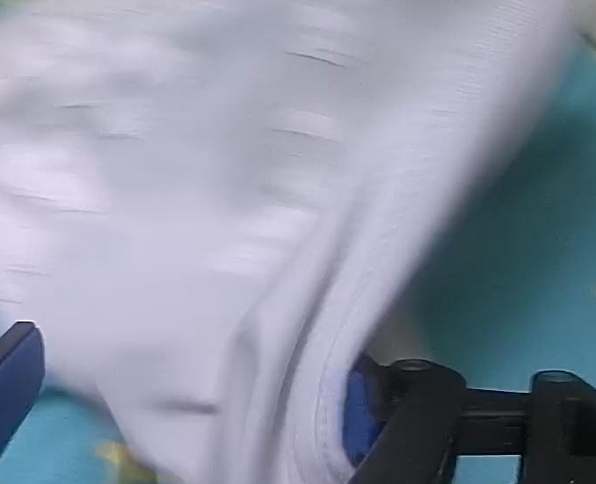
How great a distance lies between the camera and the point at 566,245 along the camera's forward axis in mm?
300

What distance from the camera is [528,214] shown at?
0.316 meters

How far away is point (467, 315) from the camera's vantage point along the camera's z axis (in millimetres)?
278

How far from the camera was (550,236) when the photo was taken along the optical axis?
0.305m

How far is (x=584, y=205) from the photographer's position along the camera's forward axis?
1.043ft

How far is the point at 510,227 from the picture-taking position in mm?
310

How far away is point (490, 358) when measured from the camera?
0.858 feet

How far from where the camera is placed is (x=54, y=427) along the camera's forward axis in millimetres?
252
